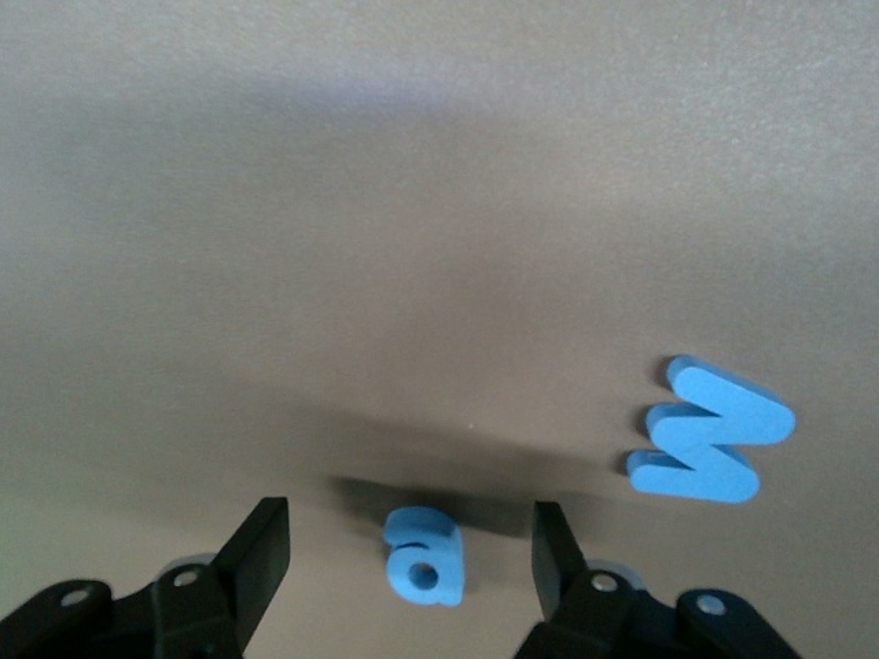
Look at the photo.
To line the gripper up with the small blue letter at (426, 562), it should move five millimetres to the right and eight millimetres down.
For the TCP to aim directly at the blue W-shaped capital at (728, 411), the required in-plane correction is eighty-one millimetres to the right and forty-six millimetres up.
